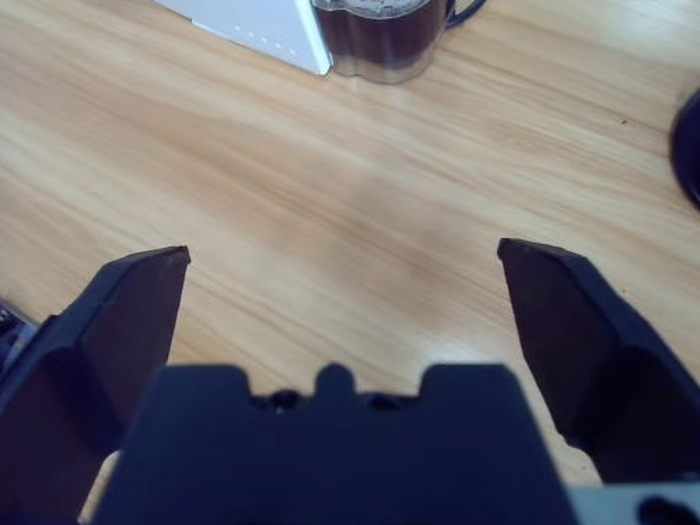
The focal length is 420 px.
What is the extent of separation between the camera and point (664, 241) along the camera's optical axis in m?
0.265

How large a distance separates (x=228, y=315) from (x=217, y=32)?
0.733ft

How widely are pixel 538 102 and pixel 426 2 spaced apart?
10.8 cm

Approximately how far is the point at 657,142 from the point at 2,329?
1.556ft

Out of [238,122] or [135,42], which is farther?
[135,42]

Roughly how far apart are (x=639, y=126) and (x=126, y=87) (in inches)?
14.85

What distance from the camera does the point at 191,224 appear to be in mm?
309

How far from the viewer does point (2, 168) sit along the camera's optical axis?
0.339m

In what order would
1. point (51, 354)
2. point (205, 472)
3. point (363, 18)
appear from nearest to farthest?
point (205, 472) → point (51, 354) → point (363, 18)

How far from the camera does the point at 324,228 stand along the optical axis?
0.968 feet

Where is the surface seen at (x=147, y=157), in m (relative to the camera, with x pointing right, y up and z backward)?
(-0.159, 0.083, -0.322)

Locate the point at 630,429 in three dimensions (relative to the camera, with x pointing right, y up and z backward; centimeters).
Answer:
(5.4, -3.2, -8.1)

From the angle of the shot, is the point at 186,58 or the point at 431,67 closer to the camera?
the point at 431,67

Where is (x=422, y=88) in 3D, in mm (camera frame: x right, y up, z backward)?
(51, 123, -299)

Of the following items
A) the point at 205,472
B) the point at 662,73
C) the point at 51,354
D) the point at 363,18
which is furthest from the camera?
the point at 662,73

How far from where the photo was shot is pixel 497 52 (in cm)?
29.5

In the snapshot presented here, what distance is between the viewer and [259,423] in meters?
0.054

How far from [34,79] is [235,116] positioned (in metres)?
0.194

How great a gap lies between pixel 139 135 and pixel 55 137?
0.078 meters

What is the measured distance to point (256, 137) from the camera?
12.26 inches

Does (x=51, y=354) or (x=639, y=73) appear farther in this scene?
(x=639, y=73)

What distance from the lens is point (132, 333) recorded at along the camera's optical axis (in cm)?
9.2

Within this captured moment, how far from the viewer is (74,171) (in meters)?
0.329
